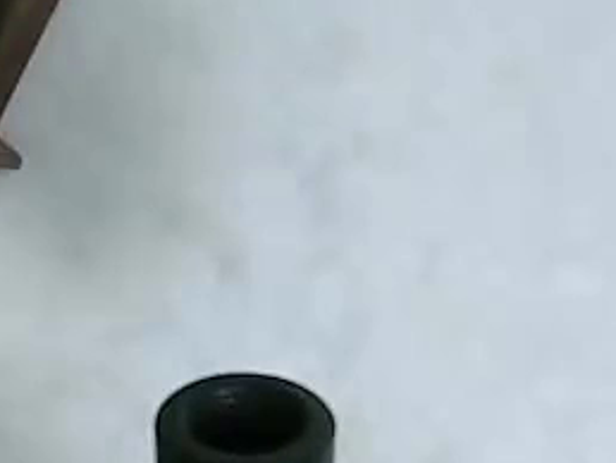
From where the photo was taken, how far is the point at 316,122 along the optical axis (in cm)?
16.8

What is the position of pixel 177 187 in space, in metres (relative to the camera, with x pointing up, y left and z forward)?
(0.007, 0.020, 0.169)

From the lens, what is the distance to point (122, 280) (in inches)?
6.76

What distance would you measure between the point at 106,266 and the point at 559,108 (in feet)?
0.24

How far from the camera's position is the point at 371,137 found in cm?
16.9

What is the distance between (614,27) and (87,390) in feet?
0.33

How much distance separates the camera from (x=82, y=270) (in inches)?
6.74

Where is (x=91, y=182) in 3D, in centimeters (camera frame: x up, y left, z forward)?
(0.8, 3.4, 16.9)

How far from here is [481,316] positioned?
6.87 inches

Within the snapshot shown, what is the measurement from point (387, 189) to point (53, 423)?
0.07 meters

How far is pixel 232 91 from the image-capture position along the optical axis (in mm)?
167

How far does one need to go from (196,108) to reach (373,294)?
1.59 inches

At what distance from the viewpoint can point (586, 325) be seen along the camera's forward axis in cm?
17.5

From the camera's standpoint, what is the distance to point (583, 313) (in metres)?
0.17

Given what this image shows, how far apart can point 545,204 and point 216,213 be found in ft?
0.17

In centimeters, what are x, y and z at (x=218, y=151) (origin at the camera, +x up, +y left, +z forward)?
(1.2, 1.4, 16.8)

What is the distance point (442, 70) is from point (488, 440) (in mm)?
61

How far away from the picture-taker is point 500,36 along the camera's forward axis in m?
0.17
